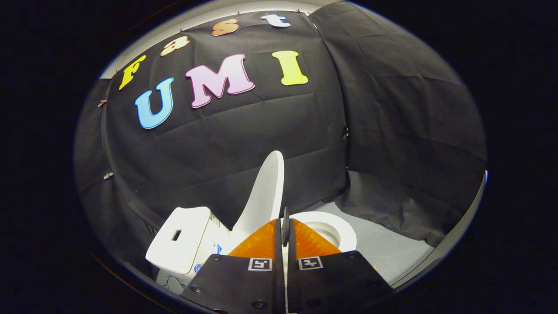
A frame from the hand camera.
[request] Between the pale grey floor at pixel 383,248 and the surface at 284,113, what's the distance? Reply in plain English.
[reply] From the pale grey floor at pixel 383,248 to the surface at 284,113 it is 107.9 cm.
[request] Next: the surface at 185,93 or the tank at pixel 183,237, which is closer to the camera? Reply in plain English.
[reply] The nearer to the camera, of the surface at 185,93 and the tank at pixel 183,237, is the tank at pixel 183,237.
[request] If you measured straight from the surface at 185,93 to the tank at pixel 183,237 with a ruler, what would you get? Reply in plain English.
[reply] Going straight from the surface at 185,93 to the tank at pixel 183,237 covers 77.6 cm.
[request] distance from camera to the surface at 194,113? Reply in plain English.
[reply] The distance from the camera to the surface at 194,113 is 60.7 cm.
